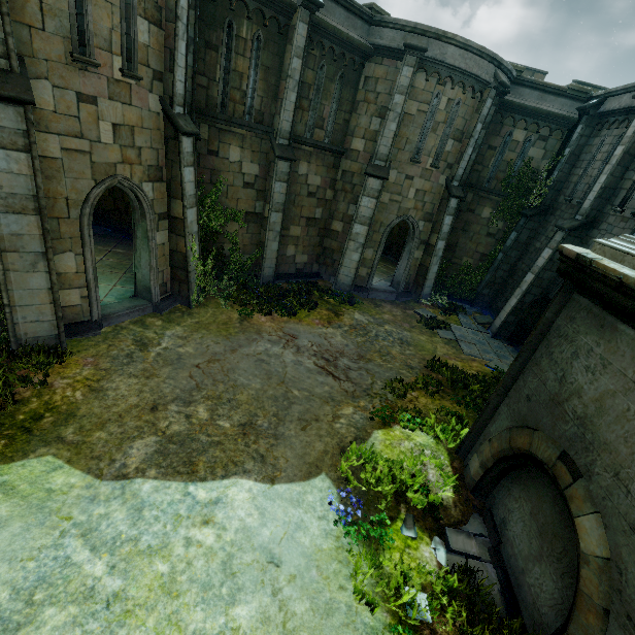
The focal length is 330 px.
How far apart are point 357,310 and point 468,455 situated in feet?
25.9

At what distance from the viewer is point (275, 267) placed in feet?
47.3

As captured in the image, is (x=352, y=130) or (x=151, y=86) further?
(x=352, y=130)

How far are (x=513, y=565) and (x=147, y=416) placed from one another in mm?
7420

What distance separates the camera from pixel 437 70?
12.8 metres

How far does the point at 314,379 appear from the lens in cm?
934

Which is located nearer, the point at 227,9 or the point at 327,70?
the point at 227,9

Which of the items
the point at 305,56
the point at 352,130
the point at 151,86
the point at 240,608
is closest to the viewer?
the point at 240,608

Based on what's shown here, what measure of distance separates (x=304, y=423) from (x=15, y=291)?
22.9 feet

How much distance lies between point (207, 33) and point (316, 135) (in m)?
5.04

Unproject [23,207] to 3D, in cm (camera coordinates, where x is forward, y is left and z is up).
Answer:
(672, 600, 223)

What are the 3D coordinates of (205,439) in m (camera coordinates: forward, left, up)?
(6.69, 2.29, -2.50)

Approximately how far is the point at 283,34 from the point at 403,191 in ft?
23.9

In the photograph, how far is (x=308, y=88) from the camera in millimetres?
12440

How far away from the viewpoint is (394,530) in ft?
19.4

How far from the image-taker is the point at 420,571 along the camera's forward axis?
5278 mm

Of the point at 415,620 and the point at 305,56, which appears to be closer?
the point at 415,620

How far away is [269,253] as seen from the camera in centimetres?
1393

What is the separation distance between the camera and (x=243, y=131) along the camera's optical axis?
11.8m

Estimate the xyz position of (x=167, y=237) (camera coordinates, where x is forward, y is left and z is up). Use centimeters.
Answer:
(1044, 475, 252)

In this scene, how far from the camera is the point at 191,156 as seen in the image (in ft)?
32.4

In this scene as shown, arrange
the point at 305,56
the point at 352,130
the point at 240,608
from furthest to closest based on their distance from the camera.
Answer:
the point at 352,130 > the point at 305,56 > the point at 240,608

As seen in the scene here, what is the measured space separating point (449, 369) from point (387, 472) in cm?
505
